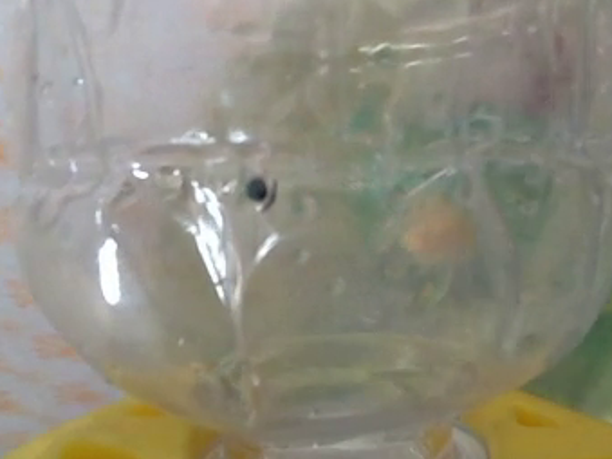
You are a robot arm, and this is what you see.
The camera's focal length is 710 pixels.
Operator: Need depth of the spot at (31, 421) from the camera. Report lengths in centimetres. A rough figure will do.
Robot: ~88 cm
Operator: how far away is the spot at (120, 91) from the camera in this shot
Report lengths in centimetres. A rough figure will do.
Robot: ~8 cm
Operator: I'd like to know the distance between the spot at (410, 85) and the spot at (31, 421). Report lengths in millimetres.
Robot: ~904 mm
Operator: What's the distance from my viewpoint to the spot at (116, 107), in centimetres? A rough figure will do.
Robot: ~8 cm
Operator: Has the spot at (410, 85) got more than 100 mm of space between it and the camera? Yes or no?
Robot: no
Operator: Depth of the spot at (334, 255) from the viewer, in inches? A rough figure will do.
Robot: ~3 in
